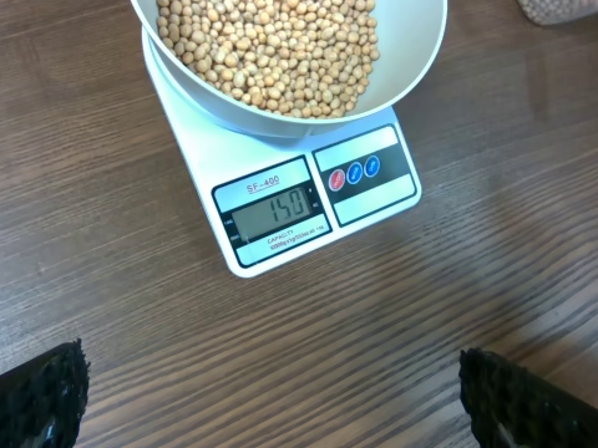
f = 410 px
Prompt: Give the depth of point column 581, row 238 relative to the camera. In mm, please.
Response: 350

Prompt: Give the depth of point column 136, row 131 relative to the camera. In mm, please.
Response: 265

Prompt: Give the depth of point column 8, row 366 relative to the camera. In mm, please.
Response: 225

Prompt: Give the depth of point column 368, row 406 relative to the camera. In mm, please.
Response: 279

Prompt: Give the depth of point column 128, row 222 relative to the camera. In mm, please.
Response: 255

